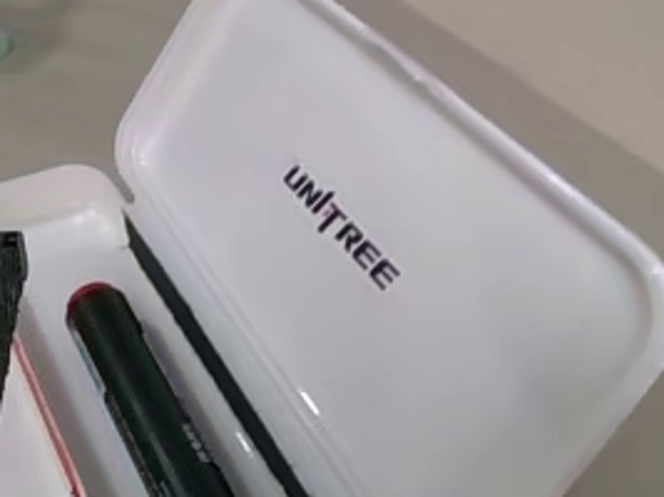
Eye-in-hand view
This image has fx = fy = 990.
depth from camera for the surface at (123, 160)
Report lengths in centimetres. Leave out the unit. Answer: 32.3
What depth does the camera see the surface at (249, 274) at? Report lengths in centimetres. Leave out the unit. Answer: 28.9
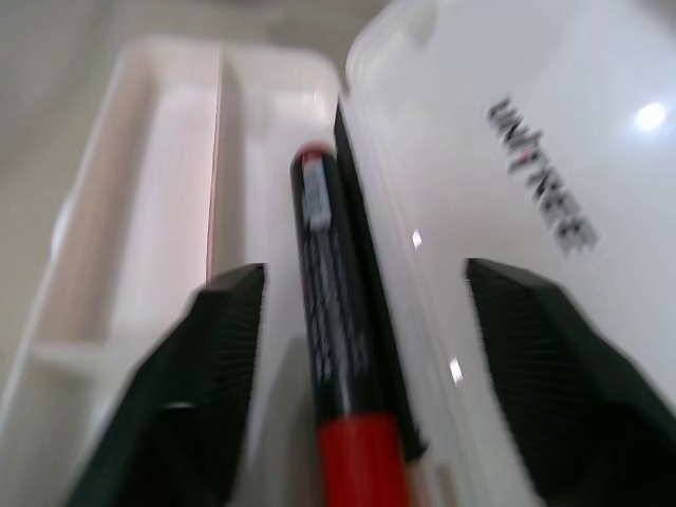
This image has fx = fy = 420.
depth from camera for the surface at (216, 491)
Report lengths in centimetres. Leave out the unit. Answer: 6.8
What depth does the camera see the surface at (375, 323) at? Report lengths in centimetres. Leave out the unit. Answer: 11.8
